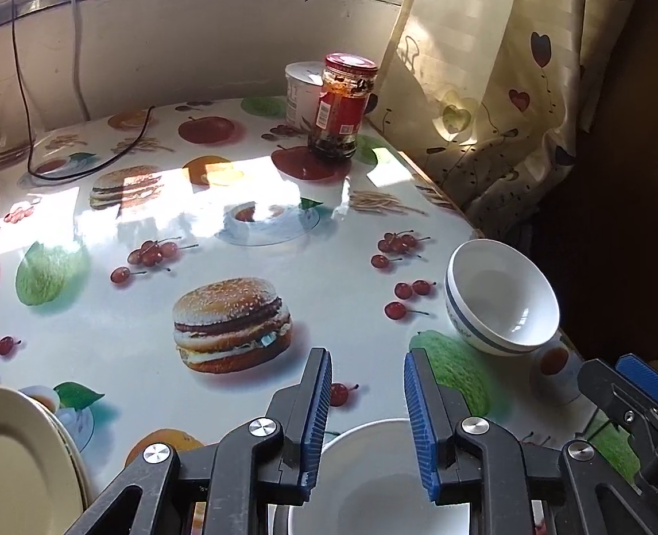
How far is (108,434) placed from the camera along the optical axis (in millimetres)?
186

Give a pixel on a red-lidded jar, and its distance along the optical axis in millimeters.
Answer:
(341, 106), 387 millimeters

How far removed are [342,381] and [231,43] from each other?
54.1cm

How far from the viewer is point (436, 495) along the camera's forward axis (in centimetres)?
6.1

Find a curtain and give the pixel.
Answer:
[488, 74]

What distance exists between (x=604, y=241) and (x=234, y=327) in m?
0.956

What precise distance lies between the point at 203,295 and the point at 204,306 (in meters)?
0.011

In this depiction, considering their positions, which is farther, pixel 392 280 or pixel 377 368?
pixel 392 280

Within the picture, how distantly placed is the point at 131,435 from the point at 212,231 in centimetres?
19.9

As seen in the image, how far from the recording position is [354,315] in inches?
11.55

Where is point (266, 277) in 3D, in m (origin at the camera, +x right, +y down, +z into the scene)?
(-0.055, 0.009, 0.302)

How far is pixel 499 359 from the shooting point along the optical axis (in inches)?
11.27

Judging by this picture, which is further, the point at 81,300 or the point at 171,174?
the point at 171,174

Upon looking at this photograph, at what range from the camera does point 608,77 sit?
61.7 centimetres

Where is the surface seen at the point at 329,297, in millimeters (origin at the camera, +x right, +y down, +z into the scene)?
(0, 26, 300)

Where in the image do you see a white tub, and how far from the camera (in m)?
(301, 94), 0.442 m

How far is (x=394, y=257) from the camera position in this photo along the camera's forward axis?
348 millimetres

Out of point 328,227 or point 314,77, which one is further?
point 314,77

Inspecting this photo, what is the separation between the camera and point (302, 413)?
0.086 meters

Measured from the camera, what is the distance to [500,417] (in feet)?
0.810

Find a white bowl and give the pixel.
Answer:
(379, 528)
